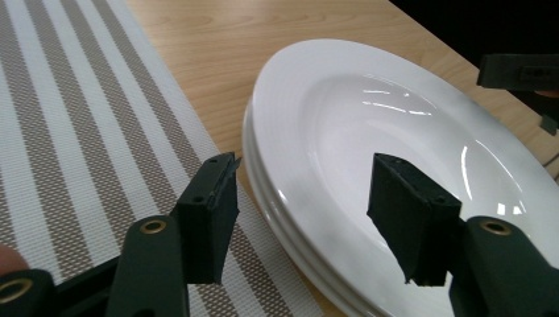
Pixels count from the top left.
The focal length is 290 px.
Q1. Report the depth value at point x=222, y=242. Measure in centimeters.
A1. About 8.2 centimeters

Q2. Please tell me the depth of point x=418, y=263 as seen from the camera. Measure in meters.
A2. About 0.074 meters

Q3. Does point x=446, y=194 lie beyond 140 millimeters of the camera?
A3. No

